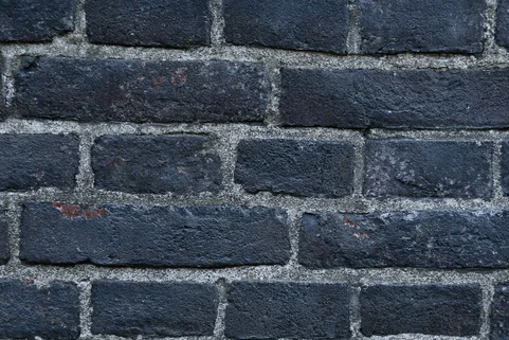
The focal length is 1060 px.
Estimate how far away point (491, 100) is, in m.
0.857
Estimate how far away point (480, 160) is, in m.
0.858
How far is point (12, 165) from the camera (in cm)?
84.4
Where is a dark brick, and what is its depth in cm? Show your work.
Location: (153, 234)
Opposite edges: (22, 232), (287, 236)
Size in the image = √((287 - 22)² + (236 - 232)²) = 265 px
Actual size ≈ 21.3 cm
Distance from the camera = focal length · actual size / size in the image = 1060 · 21.3 / 265 = 85.2 cm
